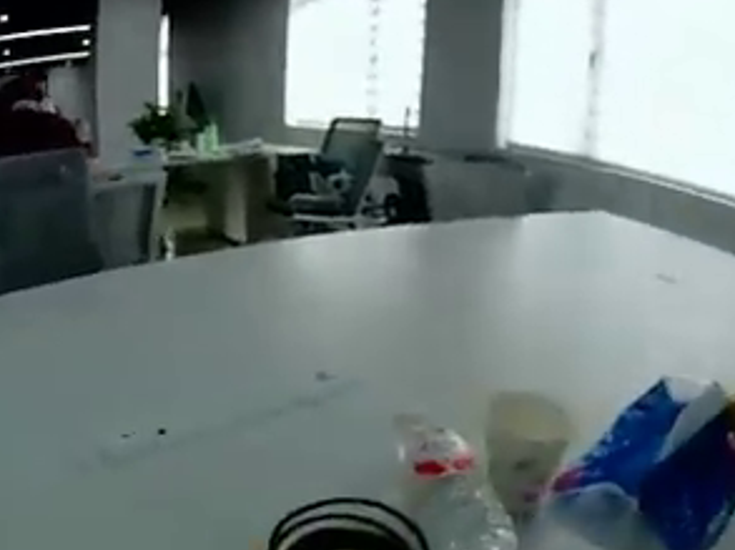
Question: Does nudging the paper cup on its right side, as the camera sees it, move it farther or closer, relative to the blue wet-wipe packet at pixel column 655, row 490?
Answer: Farther.

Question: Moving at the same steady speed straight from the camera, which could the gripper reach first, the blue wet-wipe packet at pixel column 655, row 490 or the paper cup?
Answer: The blue wet-wipe packet.

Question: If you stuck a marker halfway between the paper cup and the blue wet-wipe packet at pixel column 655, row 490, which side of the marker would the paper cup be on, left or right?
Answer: Left.

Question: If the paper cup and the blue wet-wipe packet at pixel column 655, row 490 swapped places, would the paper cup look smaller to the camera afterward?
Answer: No.

